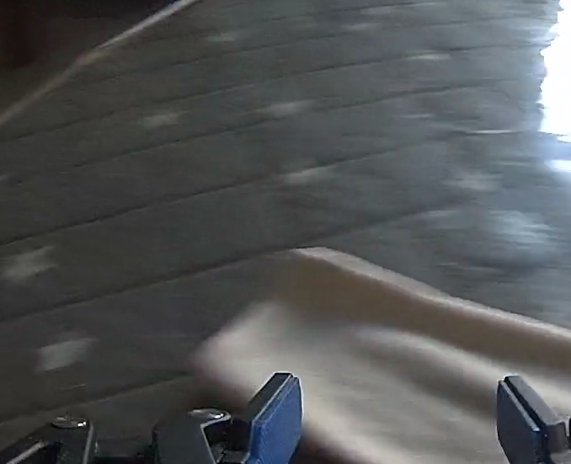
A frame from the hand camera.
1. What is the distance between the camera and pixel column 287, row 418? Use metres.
0.125 m
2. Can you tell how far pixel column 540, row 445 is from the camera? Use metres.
0.100 m
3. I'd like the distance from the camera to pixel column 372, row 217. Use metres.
0.289 m
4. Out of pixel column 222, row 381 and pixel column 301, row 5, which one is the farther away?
pixel column 301, row 5
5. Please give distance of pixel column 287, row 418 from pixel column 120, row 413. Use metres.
0.112 m
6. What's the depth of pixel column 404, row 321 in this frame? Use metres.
0.227 m
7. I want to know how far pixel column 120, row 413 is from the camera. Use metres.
0.215 m
